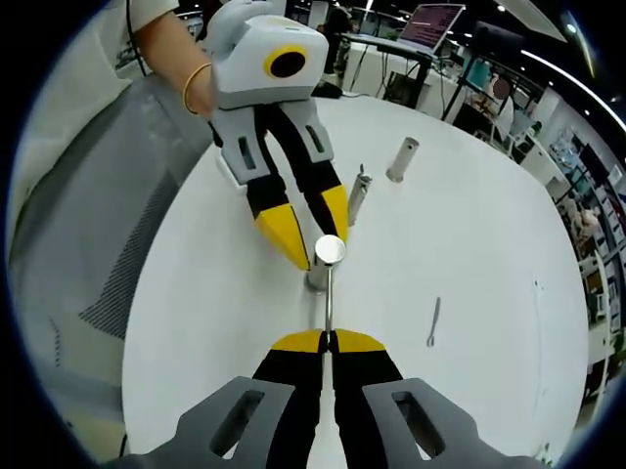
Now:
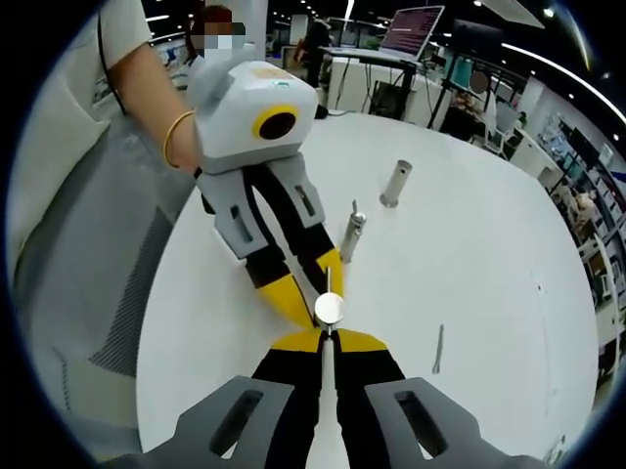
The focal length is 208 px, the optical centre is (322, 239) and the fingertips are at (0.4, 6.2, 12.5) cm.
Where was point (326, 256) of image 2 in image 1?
[331, 191]
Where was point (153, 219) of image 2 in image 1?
[161, 179]
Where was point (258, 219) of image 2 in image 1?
[264, 152]
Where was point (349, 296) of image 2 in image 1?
[350, 255]
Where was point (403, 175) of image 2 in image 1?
[410, 151]
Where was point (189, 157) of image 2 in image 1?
[205, 103]
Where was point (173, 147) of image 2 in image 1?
[192, 94]
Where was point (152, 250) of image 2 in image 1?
[156, 211]
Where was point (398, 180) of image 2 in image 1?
[405, 155]
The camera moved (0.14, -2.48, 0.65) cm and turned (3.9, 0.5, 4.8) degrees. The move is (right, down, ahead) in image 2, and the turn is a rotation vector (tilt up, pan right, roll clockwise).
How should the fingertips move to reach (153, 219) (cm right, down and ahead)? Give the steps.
Match in image 1: (161, 179)
Lens distortion: too large to triangulate
Depth by eye ≈ 20.6 cm
Right of the camera ≈ -22.4 cm
Down from the camera ≈ -2.6 cm
From the fingertips = (right, down, depth) − fingertips = (-22.4, -2.6, 20.6) − (0.4, 6.2, 12.5) = (-22.8, -8.8, 8.1) cm
Would the fingertips close on that exact spot? no
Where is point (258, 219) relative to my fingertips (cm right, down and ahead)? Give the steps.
Match in image 1: (264, 152)
Lens distortion: too large to triangulate
Depth by eye ≈ 13.1 cm
Right of the camera ≈ -4.2 cm
Down from the camera ≈ -1.3 cm
From the fingertips = (right, down, depth) − fingertips = (-4.2, -1.3, 13.1) − (0.4, 6.2, 12.5) = (-4.6, -7.5, 0.6) cm
Would the fingertips close on that exact spot? no
